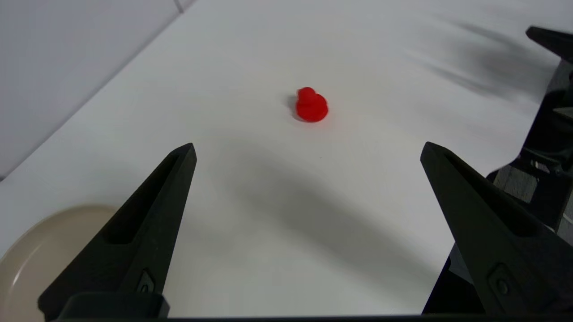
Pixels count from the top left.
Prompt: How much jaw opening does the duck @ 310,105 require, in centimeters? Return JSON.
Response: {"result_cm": 4.8}

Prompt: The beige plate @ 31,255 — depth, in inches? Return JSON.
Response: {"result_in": 14.6}

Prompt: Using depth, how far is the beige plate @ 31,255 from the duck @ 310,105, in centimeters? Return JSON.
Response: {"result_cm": 41.7}

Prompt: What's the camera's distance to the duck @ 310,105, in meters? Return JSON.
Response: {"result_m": 0.407}

